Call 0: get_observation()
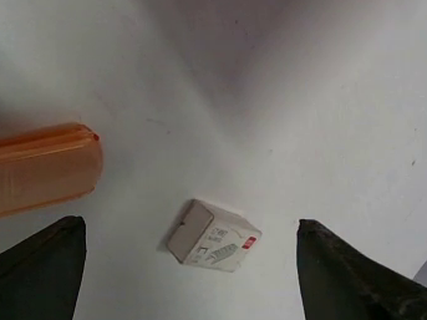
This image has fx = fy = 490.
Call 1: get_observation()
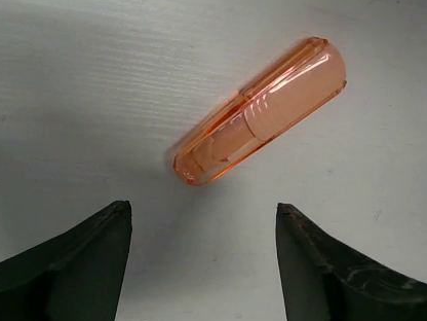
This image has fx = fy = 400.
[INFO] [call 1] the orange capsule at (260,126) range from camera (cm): 17.1
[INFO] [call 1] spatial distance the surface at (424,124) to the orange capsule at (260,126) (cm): 10.2
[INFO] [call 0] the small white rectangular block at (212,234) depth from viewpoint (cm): 24.5
